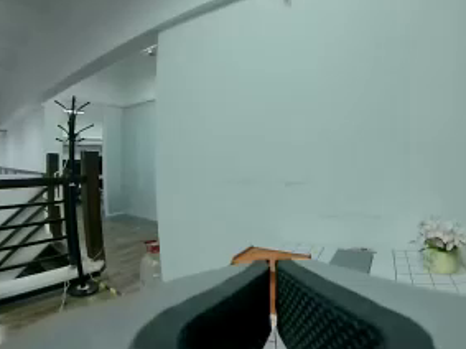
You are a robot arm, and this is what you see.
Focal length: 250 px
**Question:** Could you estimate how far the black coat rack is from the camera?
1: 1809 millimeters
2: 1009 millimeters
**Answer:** 1

